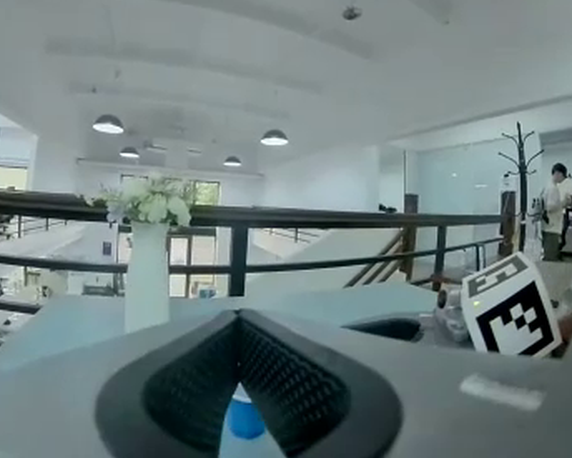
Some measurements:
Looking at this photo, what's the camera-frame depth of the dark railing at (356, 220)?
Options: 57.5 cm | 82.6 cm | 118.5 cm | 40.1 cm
118.5 cm
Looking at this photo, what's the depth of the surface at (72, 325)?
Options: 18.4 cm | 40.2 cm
40.2 cm
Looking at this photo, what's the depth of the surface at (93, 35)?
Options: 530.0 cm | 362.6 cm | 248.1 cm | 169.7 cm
248.1 cm
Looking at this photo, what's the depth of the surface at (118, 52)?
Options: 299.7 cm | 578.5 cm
299.7 cm
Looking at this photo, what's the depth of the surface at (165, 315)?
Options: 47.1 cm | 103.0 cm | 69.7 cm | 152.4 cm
47.1 cm
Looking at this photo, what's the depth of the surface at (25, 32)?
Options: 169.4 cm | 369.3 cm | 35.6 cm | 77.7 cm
169.4 cm
